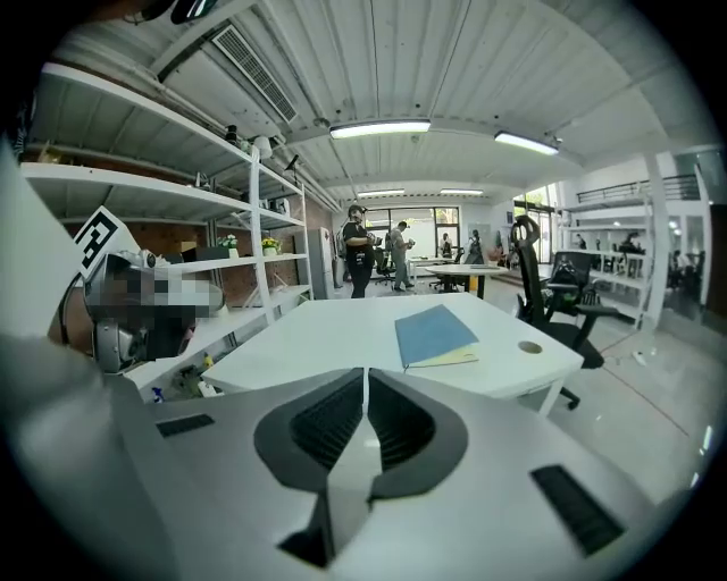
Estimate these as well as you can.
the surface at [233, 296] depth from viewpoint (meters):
1.6
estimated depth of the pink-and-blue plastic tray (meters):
can't see any pink-and-blue plastic tray
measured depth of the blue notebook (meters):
0.3
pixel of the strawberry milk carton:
can't see any strawberry milk carton
